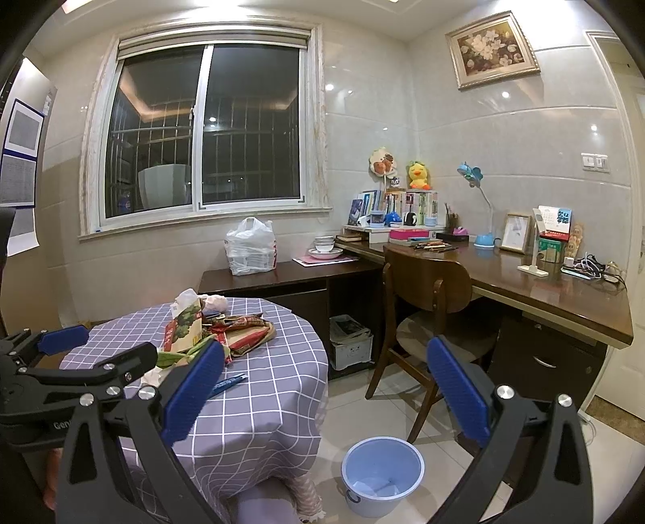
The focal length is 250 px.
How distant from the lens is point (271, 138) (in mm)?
1385

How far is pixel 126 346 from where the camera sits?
389 mm

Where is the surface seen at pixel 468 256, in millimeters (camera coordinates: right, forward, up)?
(642, 978, 59)

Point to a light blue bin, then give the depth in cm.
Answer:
(383, 470), 66.0 cm

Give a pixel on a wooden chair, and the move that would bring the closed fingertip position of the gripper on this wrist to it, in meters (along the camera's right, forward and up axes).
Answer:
(427,306), offset (0.346, 0.654, -0.089)

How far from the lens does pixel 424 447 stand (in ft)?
2.64

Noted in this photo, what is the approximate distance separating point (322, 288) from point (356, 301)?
47.2cm

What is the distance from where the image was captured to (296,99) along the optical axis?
137.0 cm

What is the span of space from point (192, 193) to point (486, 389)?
1.55 m

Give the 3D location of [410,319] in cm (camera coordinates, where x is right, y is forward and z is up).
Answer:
(41.7, 115.0, -24.4)

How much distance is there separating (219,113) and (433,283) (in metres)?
1.50

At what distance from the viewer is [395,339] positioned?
1.06 m

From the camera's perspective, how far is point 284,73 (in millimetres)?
1284

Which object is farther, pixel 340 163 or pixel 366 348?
pixel 340 163

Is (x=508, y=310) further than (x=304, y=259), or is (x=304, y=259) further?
(x=304, y=259)

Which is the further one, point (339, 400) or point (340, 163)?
point (340, 163)

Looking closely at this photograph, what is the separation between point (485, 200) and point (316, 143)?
43.66 inches

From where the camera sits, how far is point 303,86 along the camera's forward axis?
132.2cm

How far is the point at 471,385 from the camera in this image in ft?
0.24

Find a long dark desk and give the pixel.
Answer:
(564, 298)
